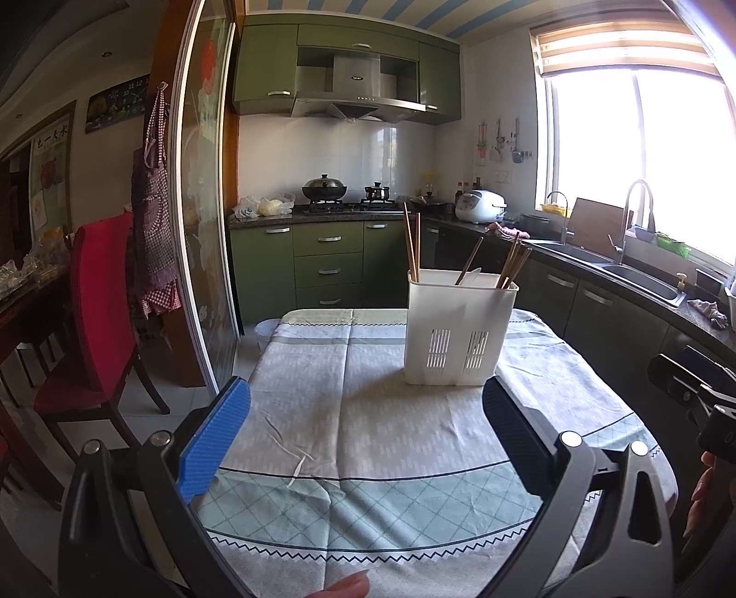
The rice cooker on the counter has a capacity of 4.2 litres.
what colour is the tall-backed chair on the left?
The tall-backed chair is red.
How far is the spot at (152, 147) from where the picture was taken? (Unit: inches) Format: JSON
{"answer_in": 30.6}
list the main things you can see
I can see a cloth-covered table, a white container with chopsticks, a chair, an apron, cabinets, a gas stove with pots, a range hood, a rice cooker, a sink, a window and the gripper jaws.
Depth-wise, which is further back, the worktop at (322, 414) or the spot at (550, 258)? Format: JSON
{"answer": "spot at (550, 258)"}
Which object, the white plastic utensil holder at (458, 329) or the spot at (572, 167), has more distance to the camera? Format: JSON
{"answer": "spot at (572, 167)"}
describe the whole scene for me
This is a home kitchen with a cloth-covered table in the middle and a container of chopsticks standing on it. Cabinets and a counter run along the back and right, with a stove under a range hood and a sink by a bright window. A sliding door on the left opens to another area with a chair and a hanging apron.
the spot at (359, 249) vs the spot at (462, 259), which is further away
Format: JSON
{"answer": "spot at (359, 249)"}
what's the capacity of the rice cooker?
The rice cooker's capacity is 4.2 litres.
